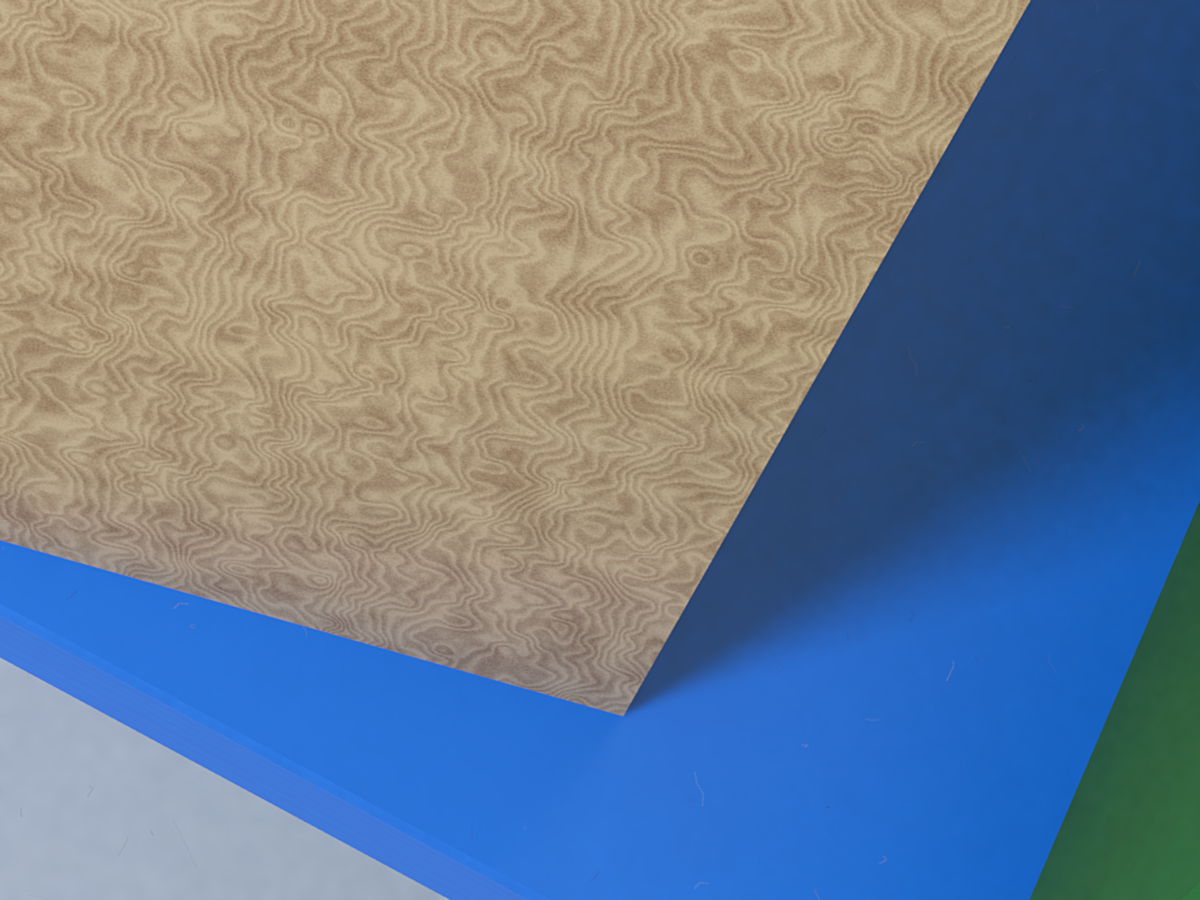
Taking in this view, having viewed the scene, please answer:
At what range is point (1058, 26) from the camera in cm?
106.5

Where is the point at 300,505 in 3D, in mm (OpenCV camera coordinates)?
(-76, 14, 849)

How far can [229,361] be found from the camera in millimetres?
797

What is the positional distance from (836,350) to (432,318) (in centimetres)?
24.8

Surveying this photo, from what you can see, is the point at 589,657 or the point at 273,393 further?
the point at 589,657

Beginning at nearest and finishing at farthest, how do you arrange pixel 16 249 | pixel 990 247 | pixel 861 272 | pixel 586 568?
pixel 861 272 → pixel 16 249 → pixel 586 568 → pixel 990 247

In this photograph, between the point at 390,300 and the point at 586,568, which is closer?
the point at 390,300

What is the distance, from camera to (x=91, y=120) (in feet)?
2.373

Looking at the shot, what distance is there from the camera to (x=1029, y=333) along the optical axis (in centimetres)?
100.6

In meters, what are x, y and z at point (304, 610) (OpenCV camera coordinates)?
(-0.079, 0.043, 0.898)

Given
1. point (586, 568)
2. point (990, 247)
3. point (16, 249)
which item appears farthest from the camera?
point (990, 247)

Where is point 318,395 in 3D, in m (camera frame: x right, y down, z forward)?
(-0.067, -0.013, 0.802)

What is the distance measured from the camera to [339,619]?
898mm

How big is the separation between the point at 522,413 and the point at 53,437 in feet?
0.428

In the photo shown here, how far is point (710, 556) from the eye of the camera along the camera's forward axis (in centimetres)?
83.1

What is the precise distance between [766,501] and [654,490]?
0.497 ft

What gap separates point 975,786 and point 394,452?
0.211 m

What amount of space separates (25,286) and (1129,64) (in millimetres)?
419

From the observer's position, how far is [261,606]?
90.1 cm

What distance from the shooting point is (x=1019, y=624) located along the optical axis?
3.138 ft

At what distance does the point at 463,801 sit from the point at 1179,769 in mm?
197

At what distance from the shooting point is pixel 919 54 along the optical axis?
25.61 inches
